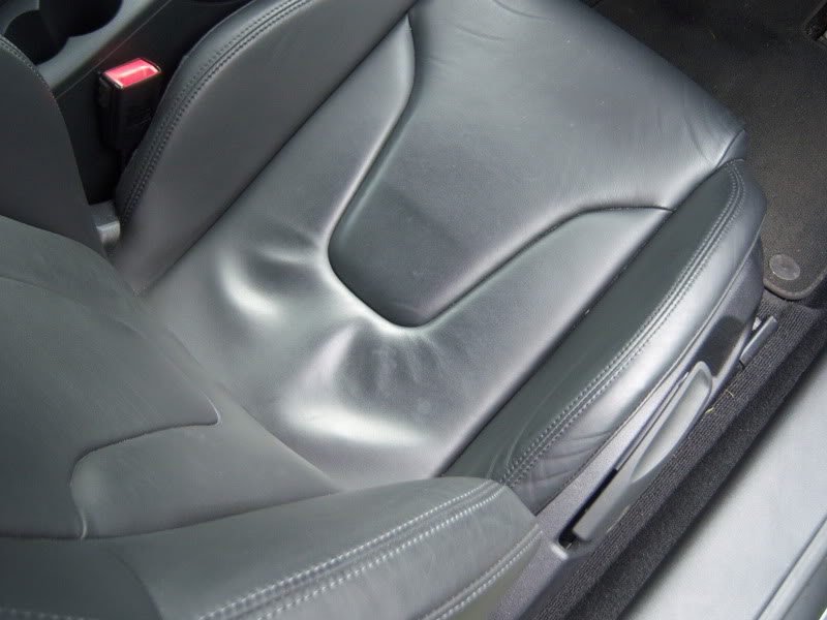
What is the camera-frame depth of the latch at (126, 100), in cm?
83.0
